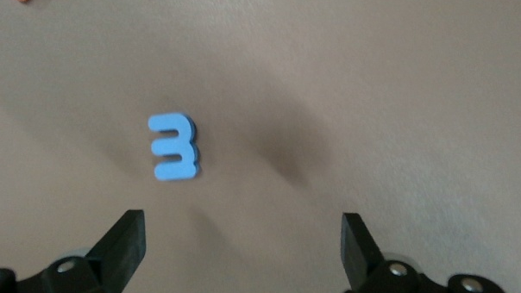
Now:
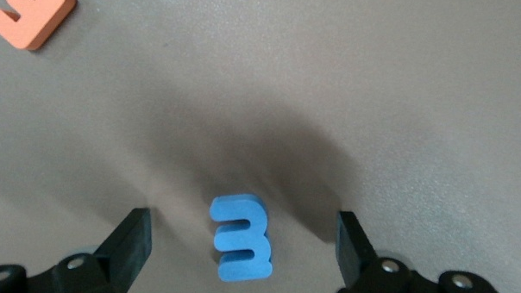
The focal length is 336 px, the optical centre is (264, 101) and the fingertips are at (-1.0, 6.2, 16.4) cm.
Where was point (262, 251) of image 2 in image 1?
[188, 155]
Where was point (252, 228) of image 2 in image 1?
[180, 137]
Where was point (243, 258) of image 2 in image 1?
[174, 161]
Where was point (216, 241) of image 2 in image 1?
[153, 147]
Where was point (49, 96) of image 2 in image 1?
[33, 36]
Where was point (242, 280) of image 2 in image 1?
[173, 179]
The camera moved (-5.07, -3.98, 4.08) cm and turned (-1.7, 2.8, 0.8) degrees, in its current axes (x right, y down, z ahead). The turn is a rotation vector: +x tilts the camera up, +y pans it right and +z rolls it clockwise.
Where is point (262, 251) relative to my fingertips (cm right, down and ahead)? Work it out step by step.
In image 1: (188, 155)
Lens distortion: small
Corrected for the turn = (188, 155) rotated by (1.7, -2.8, -0.8) degrees = (172, 147)
Shift in y = 147 - 251 = -104 px
Pixels from centre = 147 - 101 = 46 px
Depth = (focal length * move down - pixels from centre * move ahead) / shift = (336 * (-3.98) - 46 * 4.08) / (-104) = (-1337.28 - 187.68) / (-104) = -1524.96 / (-104) = 14.7 cm
Right of the camera = (x - centre x) * depth / focal length = (262 - 264) * 14.7 / 336 = -0.1 cm
Down from the camera = (y - centre y) * depth / focal length = (251 - 101) * 14.7 / 336 = 6.6 cm
Offset = (right, down, depth) - fingertips = (-0.1, 6.6, 14.7) - (-1.0, 6.2, 16.4) = (0.9, 0.4, -1.7) cm
Is that point where the fingertips would close? yes
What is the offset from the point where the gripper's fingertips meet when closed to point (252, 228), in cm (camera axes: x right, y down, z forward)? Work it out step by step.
In image 1: (180, 137)
Lens distortion: small
Corrected for the turn = (180, 137) rotated by (1.7, -2.8, -0.8) degrees = (163, 129)
Shift in y = 129 - 228 = -99 px
Pixels from centre = 129 - 101 = 28 px
Depth = (focal length * move down - pixels from centre * move ahead) / shift = (336 * (-3.98) - 28 * 4.08) / (-99) = (-1337.28 - 114.24) / (-99) = -1451.52 / (-99) = 14.7 cm
Right of the camera = (x - centre x) * depth / focal length = (252 - 264) * 14.7 / 336 = -0.5 cm
Down from the camera = (y - centre y) * depth / focal length = (228 - 101) * 14.7 / 336 = 5.6 cm
Offset = (right, down, depth) - fingertips = (-0.5, 5.6, 14.7) - (-1.0, 6.2, 16.4) = (0.5, -0.6, -1.7) cm
Is that point where the fingertips would close? yes
